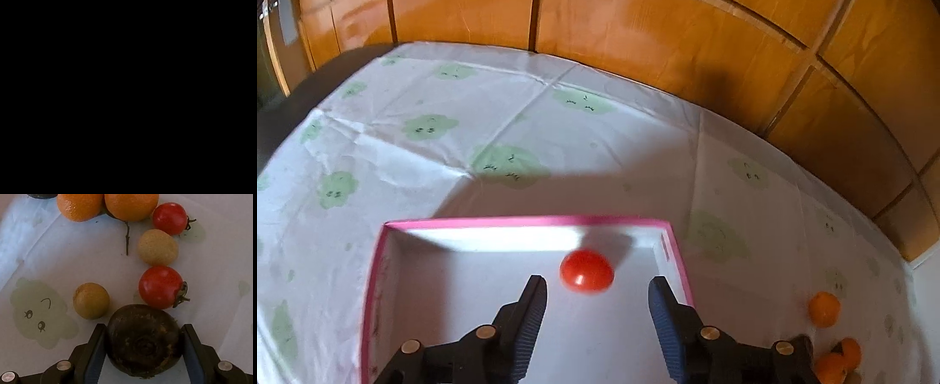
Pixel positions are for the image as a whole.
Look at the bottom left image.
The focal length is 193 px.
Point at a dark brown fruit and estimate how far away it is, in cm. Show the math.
Location: (144, 341)
Opposite edges: (106, 341), (179, 341)
Apparent span = 179 - 106 = 73 px
Real span ≈ 4.0 cm
Depth = focal length · real span / apparent span = 193 · 4.0 / 73 = 10.6 cm
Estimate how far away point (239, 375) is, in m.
0.067
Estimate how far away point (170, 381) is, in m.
0.109
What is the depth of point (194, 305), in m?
0.127
